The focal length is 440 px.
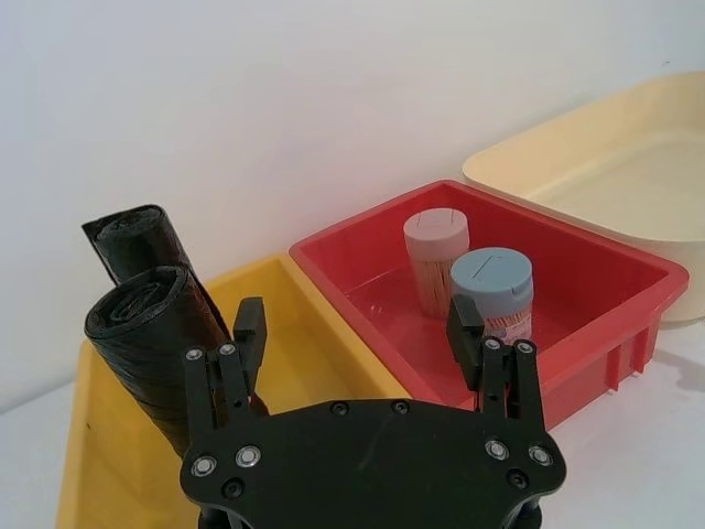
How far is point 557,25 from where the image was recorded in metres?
0.533

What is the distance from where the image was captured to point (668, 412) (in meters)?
0.283

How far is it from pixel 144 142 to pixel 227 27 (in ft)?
0.403

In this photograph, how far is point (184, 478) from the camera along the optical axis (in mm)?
105

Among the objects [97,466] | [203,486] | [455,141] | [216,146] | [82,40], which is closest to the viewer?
[203,486]

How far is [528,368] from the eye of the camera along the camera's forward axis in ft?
0.486

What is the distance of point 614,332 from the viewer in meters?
0.253

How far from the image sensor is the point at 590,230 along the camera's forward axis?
0.341 meters

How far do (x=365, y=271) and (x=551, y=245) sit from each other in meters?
0.188

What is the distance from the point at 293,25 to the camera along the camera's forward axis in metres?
0.385

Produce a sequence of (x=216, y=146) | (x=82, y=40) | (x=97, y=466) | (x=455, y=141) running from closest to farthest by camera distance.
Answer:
(x=97, y=466) → (x=82, y=40) → (x=216, y=146) → (x=455, y=141)

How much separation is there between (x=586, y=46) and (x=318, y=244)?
17.85 inches

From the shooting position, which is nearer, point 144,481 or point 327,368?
point 144,481

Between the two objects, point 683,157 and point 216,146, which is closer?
point 216,146

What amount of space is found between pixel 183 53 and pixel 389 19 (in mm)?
202

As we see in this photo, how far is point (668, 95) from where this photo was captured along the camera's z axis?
576mm

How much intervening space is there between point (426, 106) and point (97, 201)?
13.78 inches

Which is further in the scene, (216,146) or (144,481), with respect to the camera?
(216,146)

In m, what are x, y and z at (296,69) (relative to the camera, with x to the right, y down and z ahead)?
(-0.051, -0.183, 0.402)

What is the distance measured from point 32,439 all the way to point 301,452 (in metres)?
0.407

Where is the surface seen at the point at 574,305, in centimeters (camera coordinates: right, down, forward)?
(18.9, 3.3, 36.4)

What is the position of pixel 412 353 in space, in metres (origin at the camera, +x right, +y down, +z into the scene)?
(0.052, 0.074, 0.368)

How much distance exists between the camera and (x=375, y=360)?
271mm
